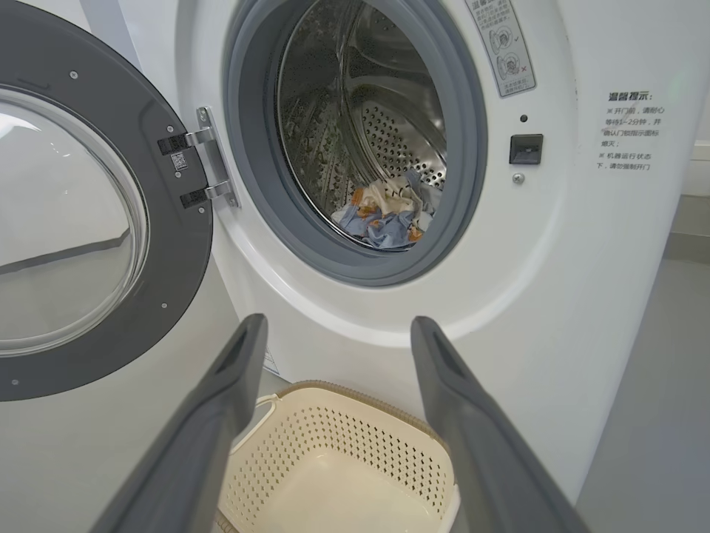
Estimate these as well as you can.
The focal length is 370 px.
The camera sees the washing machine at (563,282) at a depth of twenty-nine centimetres.
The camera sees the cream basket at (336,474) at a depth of fifty-four centimetres.
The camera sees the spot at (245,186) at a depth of forty-nine centimetres.
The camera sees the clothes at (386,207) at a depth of fifty-five centimetres.
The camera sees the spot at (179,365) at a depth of seventy-nine centimetres.
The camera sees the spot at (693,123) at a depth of twenty-one centimetres.
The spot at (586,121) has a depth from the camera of twenty-three centimetres.
